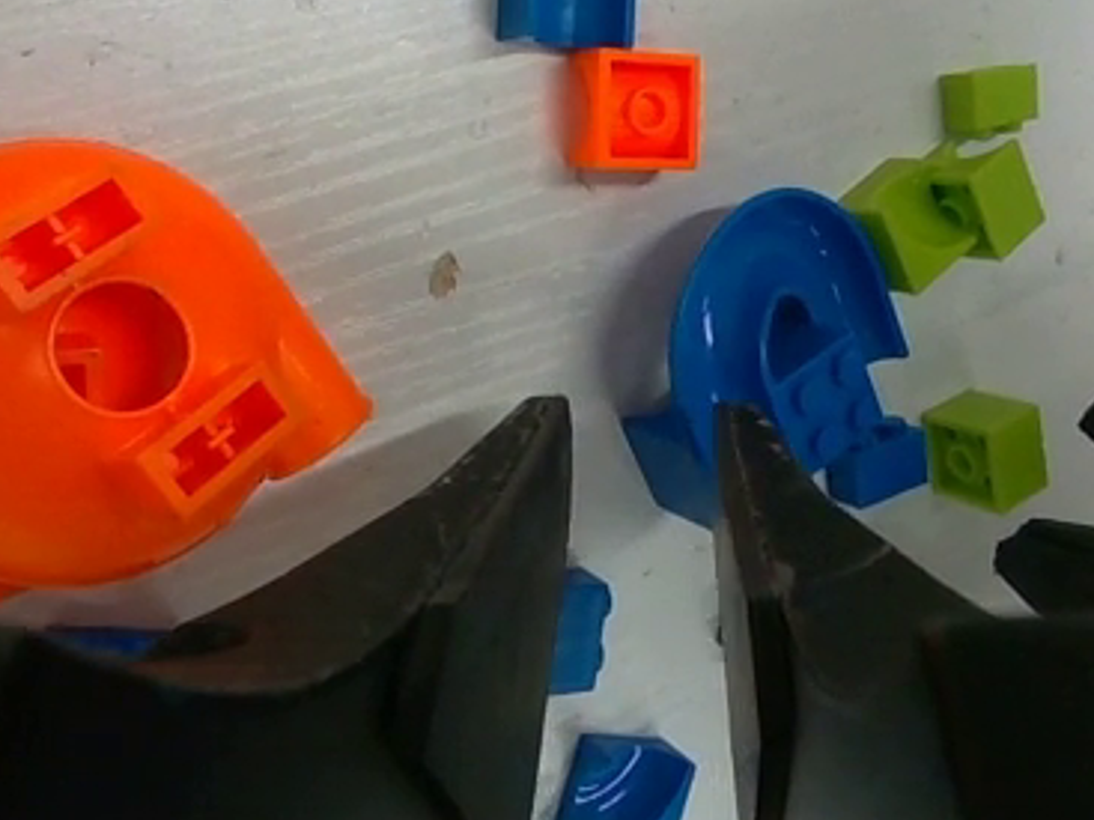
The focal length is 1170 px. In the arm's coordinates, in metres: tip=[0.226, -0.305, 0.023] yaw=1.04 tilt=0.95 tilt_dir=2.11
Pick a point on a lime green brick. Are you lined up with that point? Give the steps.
Lime green brick: at (916, 234)
Where the gripper would land if it went straight down: (579, 400)
Offset right in the picture: about 0.054 m
Offset up in the picture: about 0.022 m
Picture right, in the arm's axes = (cos(yaw), sin(yaw)) = (cos(1.04), sin(1.04)) = (0.506, 0.862)
Picture up, in the arm's axes = (-sin(yaw), cos(yaw)) = (-0.862, 0.506)
Move = offset right * picture right + offset up * picture up = 0.054 * (0.506, 0.862) + 0.022 * (-0.862, 0.506) = (0.008, 0.058) m
Goal = tip + move = (0.226, -0.305) + (0.008, 0.058) = (0.234, -0.247) m
Distance to move = sqrt(0.008^2 + 0.058^2) = 0.059 m
Lined up (within 0.02 m)? 0.059 >= 0.02, so no
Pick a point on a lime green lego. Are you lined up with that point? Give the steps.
Lime green lego: at (982, 436)
Where the gripper would land if it went straight down: (579, 400)
Offset right in the picture: about 0.072 m
Offset up in the picture: about -0.012 m
Picture right, in the arm's axes = (cos(yaw), sin(yaw)) = (cos(1.04), sin(1.04)) = (0.506, 0.862)
Picture up, in the arm's axes = (-sin(yaw), cos(yaw)) = (-0.862, 0.506)
Move = offset right * picture right + offset up * picture up = 0.072 * (0.506, 0.862) + (-0.012) * (-0.862, 0.506) = (0.047, 0.056) m
Goal = tip + move = (0.226, -0.305) + (0.047, 0.056) = (0.273, -0.249) m
Distance to move = sqrt(0.047^2 + 0.056^2) = 0.073 m
Lined up (within 0.02 m)? 0.073 >= 0.02, so no
